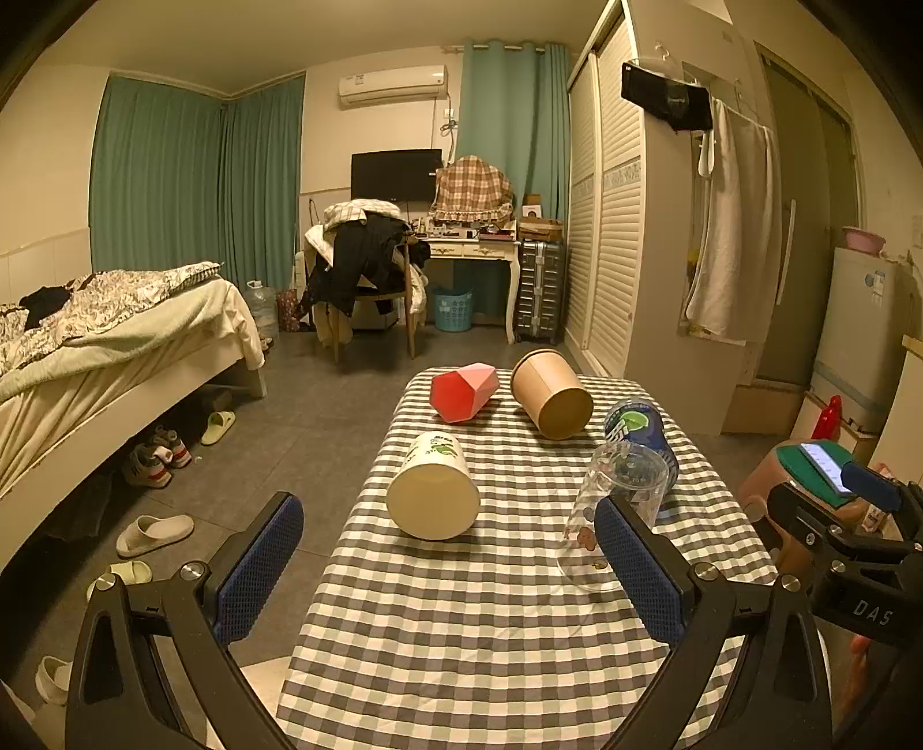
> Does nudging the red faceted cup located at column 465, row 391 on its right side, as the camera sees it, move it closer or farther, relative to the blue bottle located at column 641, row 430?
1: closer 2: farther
2
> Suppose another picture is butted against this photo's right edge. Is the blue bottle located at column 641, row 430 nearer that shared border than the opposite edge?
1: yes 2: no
1
